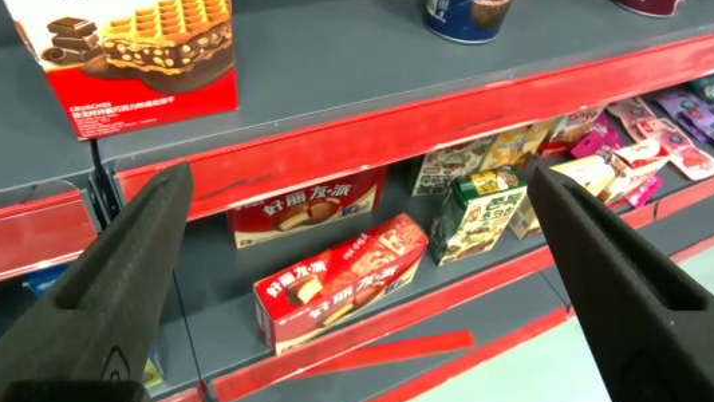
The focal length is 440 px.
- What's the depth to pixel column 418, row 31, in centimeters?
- ~32.0 cm.
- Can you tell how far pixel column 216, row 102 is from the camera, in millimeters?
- ~239 mm.
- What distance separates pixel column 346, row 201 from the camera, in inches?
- ~25.1 in.
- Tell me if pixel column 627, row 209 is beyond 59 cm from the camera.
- Yes.
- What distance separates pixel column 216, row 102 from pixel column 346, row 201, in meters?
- ~0.406 m.
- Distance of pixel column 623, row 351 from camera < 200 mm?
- Yes.
